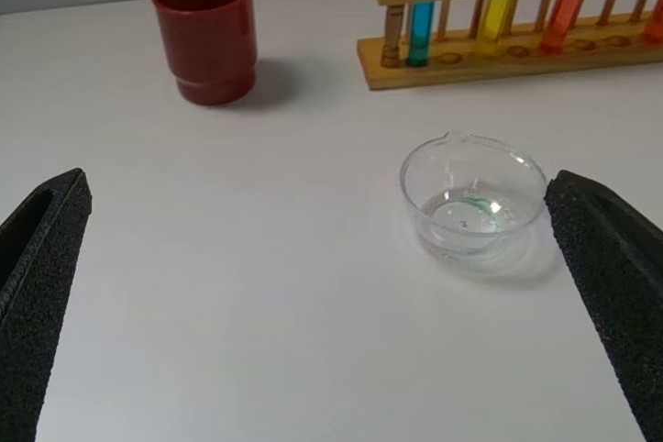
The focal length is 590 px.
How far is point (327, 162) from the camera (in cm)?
44.4
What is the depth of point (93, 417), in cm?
31.9
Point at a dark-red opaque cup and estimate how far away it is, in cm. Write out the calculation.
Pixel: (217, 25)
Endpoints: (162, 38), (254, 34)
Span in pixels = sqrt((254 - 162)^2 + (38 - 34)^2) = 92 px
Real span ≈ 7.2 cm
Depth = focal length * real span / span in pixels = 590 * 7.2 / 92 = 46.2 cm
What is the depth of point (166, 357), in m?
0.340
